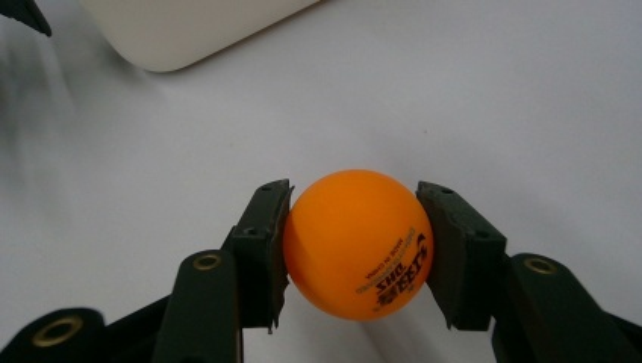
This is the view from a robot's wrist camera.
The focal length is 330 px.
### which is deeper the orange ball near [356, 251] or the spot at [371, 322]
I think the spot at [371, 322].

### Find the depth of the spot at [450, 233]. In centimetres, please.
About 7.5 centimetres.

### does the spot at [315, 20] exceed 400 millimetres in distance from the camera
no

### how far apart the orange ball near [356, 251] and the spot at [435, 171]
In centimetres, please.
10.6 centimetres

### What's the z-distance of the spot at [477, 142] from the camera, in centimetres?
Somewhere near 16.6 centimetres.

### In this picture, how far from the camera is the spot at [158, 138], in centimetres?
Roughly 19.2 centimetres.

